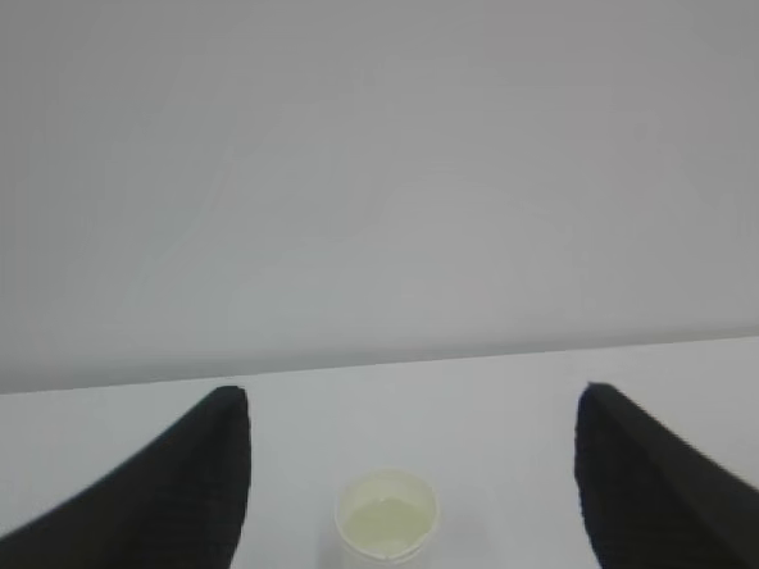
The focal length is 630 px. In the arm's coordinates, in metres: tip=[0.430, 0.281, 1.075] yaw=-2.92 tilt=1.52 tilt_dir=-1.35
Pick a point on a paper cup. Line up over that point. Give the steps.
Paper cup: pixel (385, 532)
Spot straight below the gripper: below the image
Offset right in the image ~ -0.004 m
Offset up in the image ~ 0.212 m
Image right, in the arm's axes = (cos(yaw), sin(yaw)) = (cos(-2.92), sin(-2.92)) = (-0.976, -0.220)
Image up, in the arm's axes = (-sin(yaw), cos(yaw)) = (0.220, -0.976)
Move = offset right * image right + offset up * image up = -0.004 * (-0.976, -0.220) + 0.212 * (0.220, -0.976) = (0.051, -0.206) m
New position = tip + move = (0.430, 0.281) + (0.051, -0.206) = (0.481, 0.075) m
Length of the move = sqrt(0.051**2 + (-0.206)**2) = 0.212 m
Already lined up (within 0.02 m)? 0.212 >= 0.02, so no
